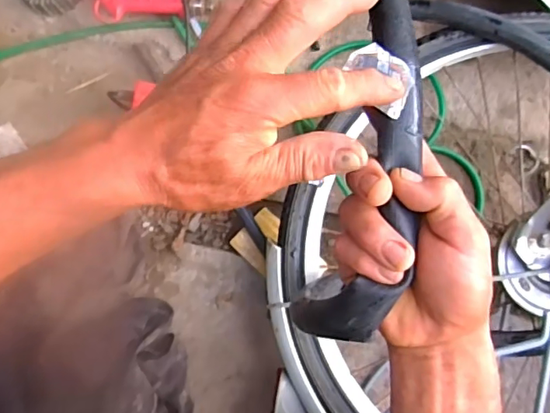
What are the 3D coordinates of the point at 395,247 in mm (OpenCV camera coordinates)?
(67, 22, 290)

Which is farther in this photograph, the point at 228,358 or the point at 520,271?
the point at 228,358

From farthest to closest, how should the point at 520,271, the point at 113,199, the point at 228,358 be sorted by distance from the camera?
the point at 228,358 > the point at 520,271 > the point at 113,199

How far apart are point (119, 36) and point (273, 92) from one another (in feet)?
1.470

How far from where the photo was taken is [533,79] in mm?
698

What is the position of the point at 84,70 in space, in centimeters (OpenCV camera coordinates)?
(-23.7, -17.1, 64.6)

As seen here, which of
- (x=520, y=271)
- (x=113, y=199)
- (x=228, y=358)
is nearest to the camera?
(x=113, y=199)

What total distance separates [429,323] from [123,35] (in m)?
0.512

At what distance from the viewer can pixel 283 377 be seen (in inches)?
23.65

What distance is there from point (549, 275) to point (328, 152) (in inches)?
13.91

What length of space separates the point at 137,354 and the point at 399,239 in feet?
1.219

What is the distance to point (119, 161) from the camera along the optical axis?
10.58 inches

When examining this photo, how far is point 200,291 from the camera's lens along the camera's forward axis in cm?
65.4

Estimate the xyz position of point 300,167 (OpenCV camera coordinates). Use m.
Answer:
(0.014, -0.021, 0.272)

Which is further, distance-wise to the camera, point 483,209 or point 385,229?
point 483,209

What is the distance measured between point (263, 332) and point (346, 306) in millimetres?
356

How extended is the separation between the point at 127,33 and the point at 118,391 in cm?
41.1

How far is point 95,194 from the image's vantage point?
267 millimetres

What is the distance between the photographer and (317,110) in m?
0.272

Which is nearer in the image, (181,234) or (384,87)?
(384,87)

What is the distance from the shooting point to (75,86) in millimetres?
645

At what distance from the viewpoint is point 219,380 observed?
0.657 metres

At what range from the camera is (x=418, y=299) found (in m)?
0.309
